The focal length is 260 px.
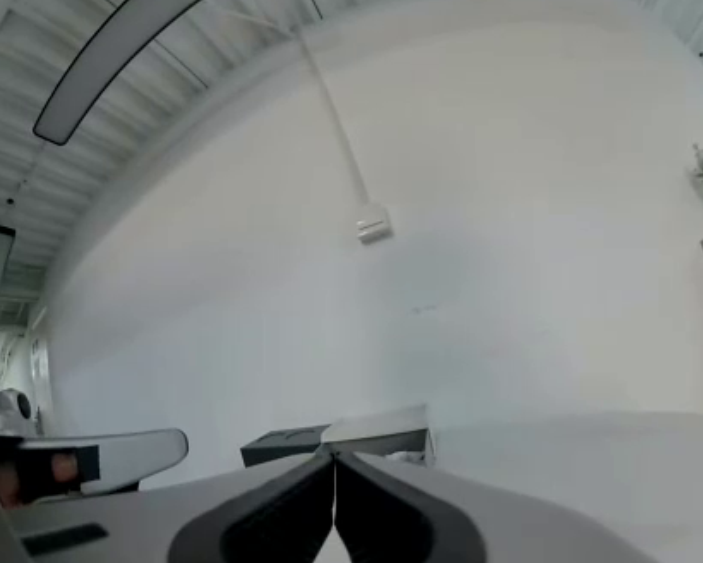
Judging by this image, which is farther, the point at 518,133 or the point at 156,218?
the point at 156,218

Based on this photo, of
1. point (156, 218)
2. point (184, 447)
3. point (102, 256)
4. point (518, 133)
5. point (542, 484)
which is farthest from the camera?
point (102, 256)

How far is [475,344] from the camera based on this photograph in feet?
1.919

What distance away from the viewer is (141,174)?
3.937ft

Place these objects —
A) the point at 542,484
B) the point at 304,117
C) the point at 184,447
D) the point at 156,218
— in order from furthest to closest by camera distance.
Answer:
the point at 156,218 > the point at 304,117 > the point at 542,484 > the point at 184,447

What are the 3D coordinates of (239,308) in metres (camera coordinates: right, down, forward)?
(-0.369, 0.082, 0.802)

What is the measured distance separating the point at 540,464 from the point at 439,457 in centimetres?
26.1

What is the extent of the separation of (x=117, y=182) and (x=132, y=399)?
1386 millimetres

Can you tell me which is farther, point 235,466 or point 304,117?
point 304,117

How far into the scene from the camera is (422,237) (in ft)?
2.221

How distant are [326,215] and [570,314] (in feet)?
2.314

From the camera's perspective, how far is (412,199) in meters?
0.706

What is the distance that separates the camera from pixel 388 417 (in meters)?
0.554

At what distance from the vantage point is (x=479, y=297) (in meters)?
0.606

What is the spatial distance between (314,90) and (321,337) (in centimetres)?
93.1

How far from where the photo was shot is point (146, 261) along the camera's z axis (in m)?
1.017

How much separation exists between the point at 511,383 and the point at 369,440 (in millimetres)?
365

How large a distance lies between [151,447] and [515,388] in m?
0.684

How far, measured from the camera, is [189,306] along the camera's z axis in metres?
0.875

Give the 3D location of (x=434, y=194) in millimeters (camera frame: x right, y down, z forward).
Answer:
(226, -238, 691)

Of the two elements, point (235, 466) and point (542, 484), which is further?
point (235, 466)

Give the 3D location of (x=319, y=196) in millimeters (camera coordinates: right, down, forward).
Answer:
(-96, -266, 795)

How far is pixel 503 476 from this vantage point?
0.484 metres
